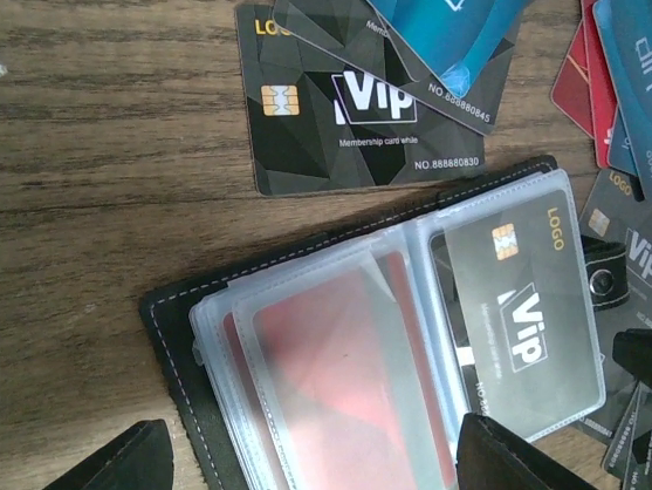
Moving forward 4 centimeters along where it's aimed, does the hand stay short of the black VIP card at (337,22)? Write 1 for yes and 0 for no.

1

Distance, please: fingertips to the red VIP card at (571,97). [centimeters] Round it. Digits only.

17

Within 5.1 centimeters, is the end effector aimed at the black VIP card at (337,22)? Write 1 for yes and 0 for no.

0

